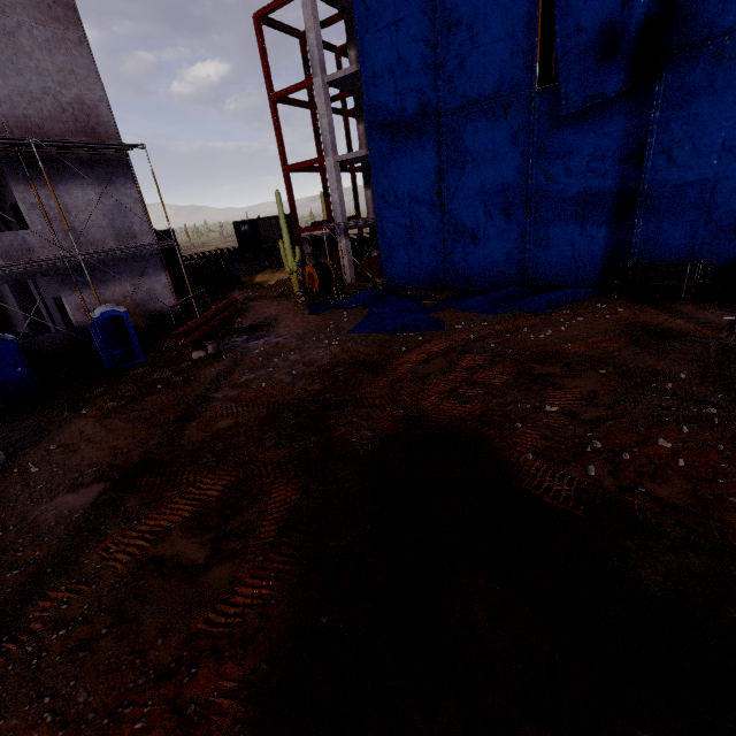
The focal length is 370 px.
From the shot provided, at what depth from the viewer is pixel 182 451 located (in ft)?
28.7

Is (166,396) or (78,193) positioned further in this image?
(78,193)

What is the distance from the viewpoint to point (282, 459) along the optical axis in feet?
26.0

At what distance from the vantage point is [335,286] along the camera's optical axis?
21.8m

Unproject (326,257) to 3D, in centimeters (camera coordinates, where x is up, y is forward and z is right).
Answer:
(1024, 3397, -387)

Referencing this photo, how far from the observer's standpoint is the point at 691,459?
6.26m

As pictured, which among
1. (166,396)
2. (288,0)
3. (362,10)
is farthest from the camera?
(288,0)

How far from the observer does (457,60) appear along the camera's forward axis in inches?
616

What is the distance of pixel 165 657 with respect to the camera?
4398 mm

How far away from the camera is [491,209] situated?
17219 mm

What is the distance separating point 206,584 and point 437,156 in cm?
1887

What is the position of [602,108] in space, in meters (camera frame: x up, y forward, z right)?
(9.74, 13.83, 8.79)

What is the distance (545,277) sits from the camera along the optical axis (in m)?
17.1

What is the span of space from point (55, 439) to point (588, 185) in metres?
20.3

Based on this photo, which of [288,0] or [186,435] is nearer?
[186,435]

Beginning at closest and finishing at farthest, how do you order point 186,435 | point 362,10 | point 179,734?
point 179,734
point 186,435
point 362,10

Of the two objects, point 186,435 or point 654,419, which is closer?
point 654,419

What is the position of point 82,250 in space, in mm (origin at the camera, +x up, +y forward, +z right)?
(5065, 15812, -12279)

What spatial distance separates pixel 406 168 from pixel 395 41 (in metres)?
5.10

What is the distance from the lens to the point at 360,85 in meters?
22.5

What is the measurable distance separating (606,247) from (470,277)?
232 inches

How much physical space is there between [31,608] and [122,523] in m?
1.57

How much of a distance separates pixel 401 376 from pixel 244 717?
26.9ft
